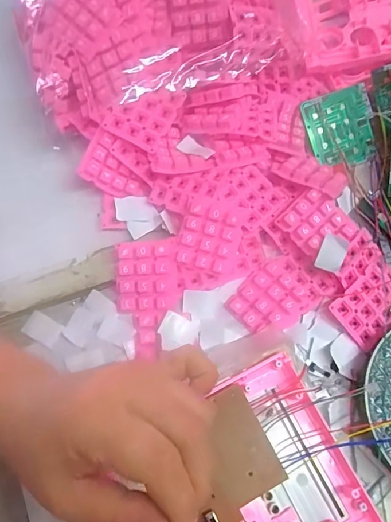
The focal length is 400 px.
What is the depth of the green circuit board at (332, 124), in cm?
38.3
